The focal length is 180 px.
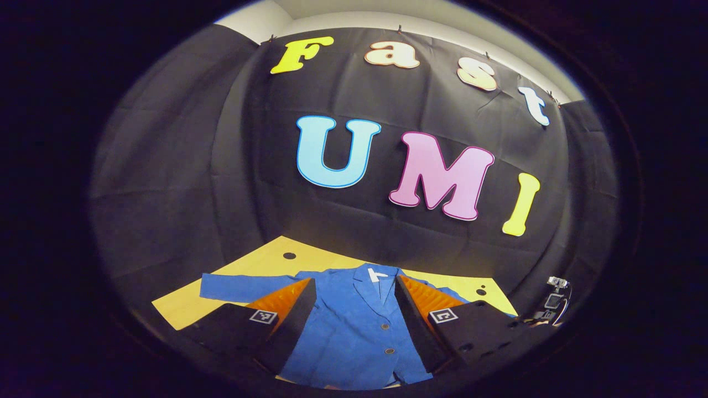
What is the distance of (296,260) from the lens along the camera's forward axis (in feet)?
2.22

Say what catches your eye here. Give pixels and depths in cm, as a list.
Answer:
- blue buttoned jacket (354, 326): 34.2 cm
- yellow table (265, 257): 64.7 cm

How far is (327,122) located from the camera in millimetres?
615

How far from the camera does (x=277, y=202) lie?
78.7cm

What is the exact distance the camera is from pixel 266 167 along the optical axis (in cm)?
74.6

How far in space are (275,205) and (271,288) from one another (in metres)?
0.46

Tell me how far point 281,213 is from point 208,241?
468mm

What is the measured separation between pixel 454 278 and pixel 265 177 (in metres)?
1.01

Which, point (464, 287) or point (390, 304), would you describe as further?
point (464, 287)

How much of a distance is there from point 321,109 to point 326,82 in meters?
0.15

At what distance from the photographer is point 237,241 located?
81.9 centimetres

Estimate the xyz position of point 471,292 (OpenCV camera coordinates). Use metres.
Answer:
(0.465, 0.401, 0.504)

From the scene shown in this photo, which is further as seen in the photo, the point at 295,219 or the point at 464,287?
the point at 295,219

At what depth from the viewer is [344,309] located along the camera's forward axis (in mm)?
401

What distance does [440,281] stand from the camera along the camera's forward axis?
1.947 feet

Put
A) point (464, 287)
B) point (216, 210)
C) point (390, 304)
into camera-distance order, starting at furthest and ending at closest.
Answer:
point (216, 210), point (464, 287), point (390, 304)

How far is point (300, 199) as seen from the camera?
0.75 m

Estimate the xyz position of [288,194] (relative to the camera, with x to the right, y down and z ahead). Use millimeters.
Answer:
(-298, -50, 755)
